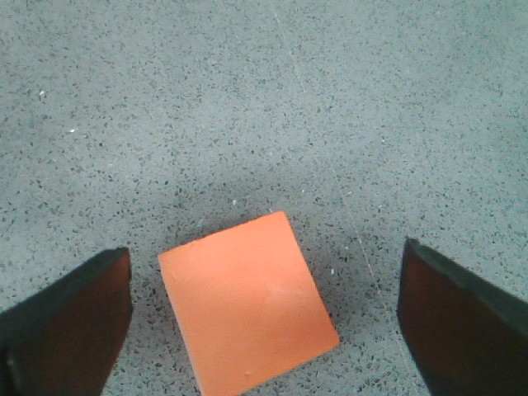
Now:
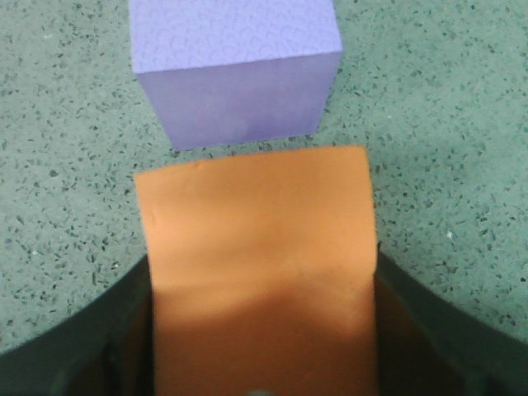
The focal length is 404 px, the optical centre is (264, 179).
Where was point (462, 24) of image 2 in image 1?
[89, 159]
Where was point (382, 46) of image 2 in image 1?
[15, 184]
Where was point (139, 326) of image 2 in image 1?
on the gripper
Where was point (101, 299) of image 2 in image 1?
on the gripper
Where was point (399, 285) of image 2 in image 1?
on the gripper
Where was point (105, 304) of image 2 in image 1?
on the gripper
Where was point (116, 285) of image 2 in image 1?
on the gripper
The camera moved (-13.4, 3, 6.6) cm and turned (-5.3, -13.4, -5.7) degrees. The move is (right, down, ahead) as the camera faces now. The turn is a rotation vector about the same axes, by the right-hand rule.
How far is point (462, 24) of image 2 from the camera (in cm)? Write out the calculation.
Same point in image 1: (89, 159)
Lens distortion: small
With the camera's turn undone = (89, 159) rotated by (5.3, 13.4, 5.7) degrees = (196, 112)
Shift in x = 196 - 462 = -266 px
Pixels from centre = 196 - 264 = -68 px
Depth = (focal length × move right - pixels from centre × move ahead) / shift = (404 × (-13.4) - (-68) × 6.6) / (-266) = (-5413.6 - (-448.8)) / (-266) = -4964.8 / (-266) = 18.7 cm
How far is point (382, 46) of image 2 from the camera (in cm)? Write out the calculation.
Same point in image 1: (15, 184)
Lens distortion: small
With the camera's turn undone = (15, 184) rotated by (5.3, 13.4, 5.7) degrees = (132, 130)
Shift in x = 132 - 382 = -250 px
Pixels from centre = 132 - 264 = -132 px
Depth = (focal length × move right - pixels from centre × move ahead) / shift = (404 × (-13.4) - (-132) × 6.6) / (-250) = (-5413.6 - (-871.2)) / (-250) = -4542.4 / (-250) = 18.2 cm
